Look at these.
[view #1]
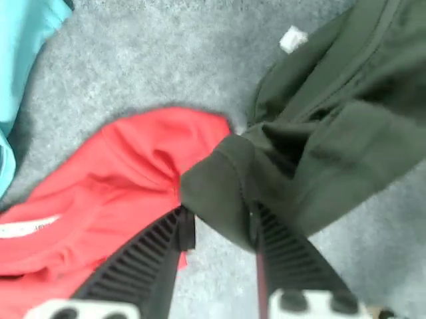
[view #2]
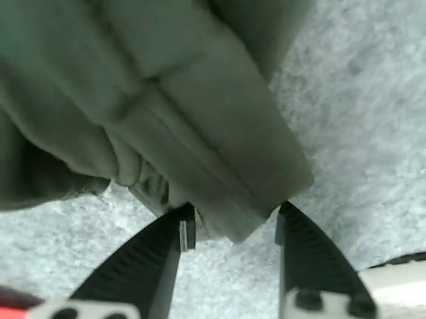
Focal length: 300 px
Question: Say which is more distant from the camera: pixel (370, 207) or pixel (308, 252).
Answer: pixel (370, 207)

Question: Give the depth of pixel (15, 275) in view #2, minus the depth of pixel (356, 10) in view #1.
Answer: -4.7 cm

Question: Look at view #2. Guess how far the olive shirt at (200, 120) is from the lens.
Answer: 10.8 cm

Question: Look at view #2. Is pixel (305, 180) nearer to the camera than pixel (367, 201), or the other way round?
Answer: pixel (305, 180)

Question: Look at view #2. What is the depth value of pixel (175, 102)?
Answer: 10.4 cm

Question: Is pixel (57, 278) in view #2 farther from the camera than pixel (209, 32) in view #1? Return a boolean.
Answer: false

